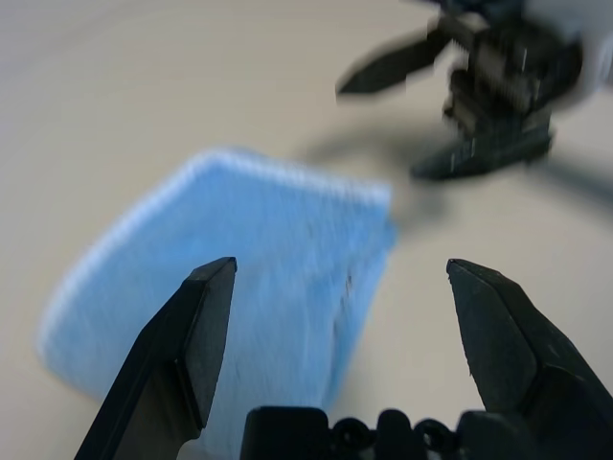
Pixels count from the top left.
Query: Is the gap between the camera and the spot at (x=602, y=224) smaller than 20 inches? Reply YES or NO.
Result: YES
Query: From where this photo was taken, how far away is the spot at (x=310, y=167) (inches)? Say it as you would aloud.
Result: Twelve inches
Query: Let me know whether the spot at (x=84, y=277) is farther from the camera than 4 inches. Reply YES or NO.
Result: YES
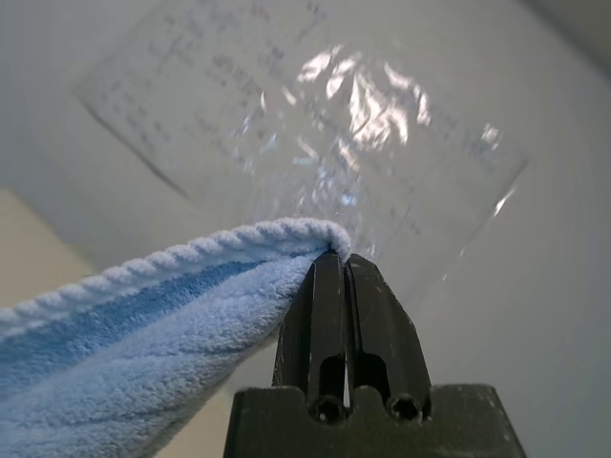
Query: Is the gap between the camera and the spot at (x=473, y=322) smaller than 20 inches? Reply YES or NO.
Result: NO
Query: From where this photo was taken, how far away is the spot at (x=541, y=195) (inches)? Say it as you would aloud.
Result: Thirty-two inches
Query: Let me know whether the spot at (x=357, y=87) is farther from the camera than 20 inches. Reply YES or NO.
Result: YES
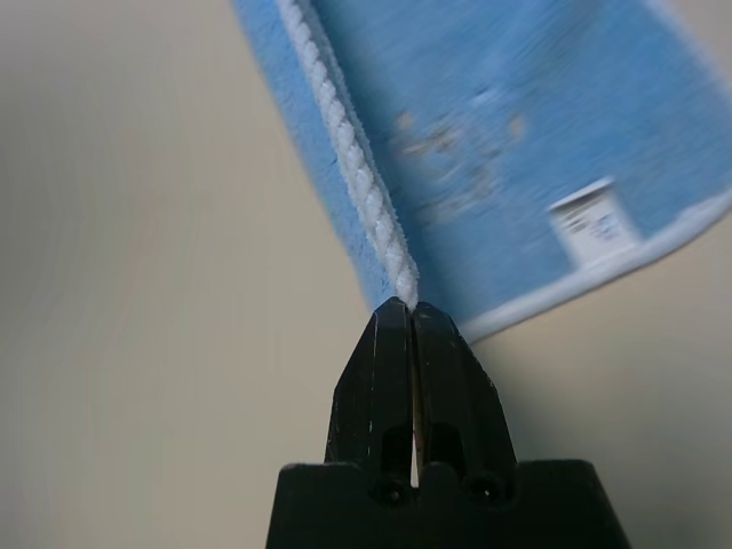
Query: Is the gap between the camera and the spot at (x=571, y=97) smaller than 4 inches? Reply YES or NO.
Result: NO
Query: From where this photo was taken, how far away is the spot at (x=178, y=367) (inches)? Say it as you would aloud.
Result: Eight inches
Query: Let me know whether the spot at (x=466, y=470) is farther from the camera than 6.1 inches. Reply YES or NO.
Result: NO
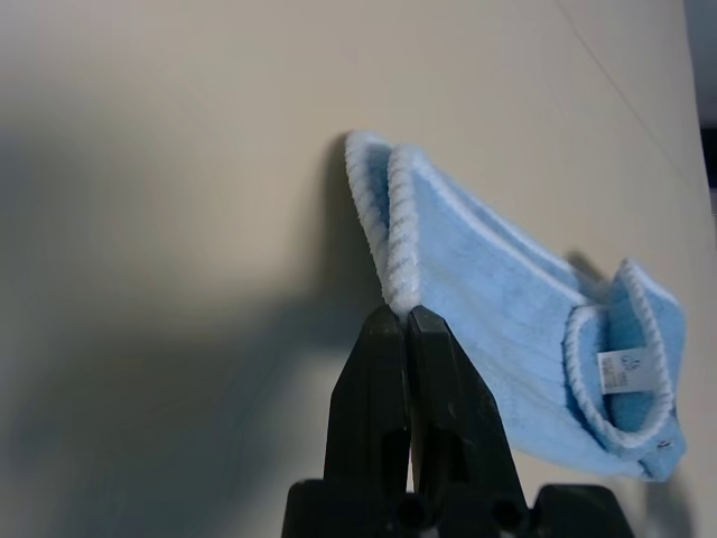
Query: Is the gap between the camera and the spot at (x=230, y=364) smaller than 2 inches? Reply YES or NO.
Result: NO
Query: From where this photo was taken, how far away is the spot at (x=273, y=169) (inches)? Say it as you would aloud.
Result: Six inches
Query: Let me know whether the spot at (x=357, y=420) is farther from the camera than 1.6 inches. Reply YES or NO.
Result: YES
